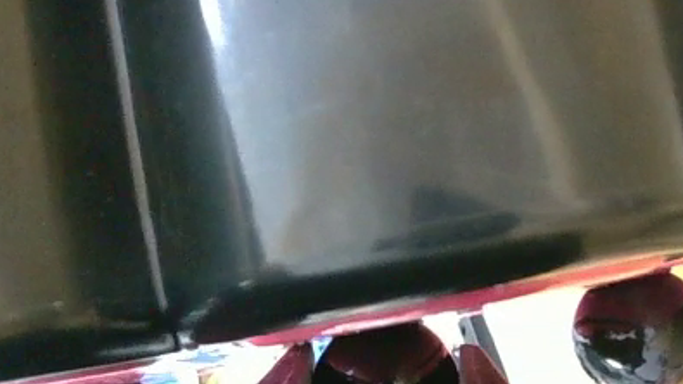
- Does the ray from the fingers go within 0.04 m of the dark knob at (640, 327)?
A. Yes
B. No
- B. No
